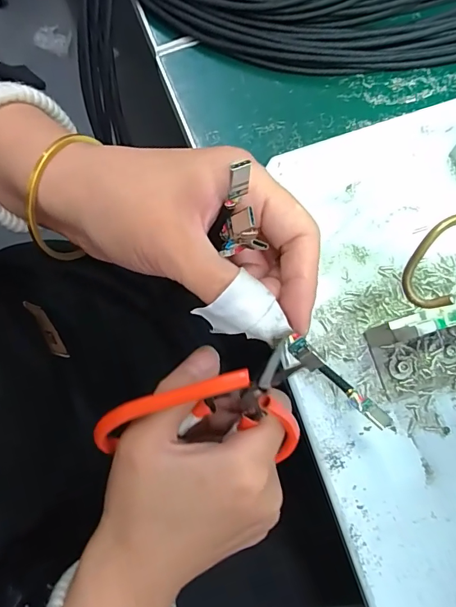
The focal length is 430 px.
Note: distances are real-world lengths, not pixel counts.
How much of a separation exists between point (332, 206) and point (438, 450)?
144mm

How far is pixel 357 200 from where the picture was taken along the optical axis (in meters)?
0.250

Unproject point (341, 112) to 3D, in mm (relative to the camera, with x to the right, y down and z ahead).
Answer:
(71, -120, 277)

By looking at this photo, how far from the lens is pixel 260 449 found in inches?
7.21

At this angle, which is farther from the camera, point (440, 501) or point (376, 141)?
point (376, 141)

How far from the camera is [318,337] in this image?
234 millimetres

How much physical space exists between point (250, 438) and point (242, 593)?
0.378m

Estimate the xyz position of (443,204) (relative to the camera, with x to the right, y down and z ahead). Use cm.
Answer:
(12.4, -5.7, 25.2)

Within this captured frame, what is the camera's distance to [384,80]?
27.8cm

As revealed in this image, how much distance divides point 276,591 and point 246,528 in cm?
34.7

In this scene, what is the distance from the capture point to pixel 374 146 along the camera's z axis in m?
0.256

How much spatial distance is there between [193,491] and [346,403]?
0.097m

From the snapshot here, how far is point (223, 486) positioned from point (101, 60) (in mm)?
297

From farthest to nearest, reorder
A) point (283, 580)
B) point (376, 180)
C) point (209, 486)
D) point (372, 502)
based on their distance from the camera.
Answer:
point (283, 580), point (376, 180), point (372, 502), point (209, 486)

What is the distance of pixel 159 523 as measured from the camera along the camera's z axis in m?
0.180

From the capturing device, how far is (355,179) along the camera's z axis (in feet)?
0.827

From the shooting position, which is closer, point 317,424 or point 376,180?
point 317,424

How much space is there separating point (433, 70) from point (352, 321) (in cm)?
17.5

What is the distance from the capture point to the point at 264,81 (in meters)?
0.280

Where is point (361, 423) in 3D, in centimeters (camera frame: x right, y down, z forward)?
(7.1, 6.4, 22.7)

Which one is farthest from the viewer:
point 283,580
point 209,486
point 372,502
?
point 283,580

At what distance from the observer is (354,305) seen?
23.8 centimetres

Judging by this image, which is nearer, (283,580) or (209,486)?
(209,486)
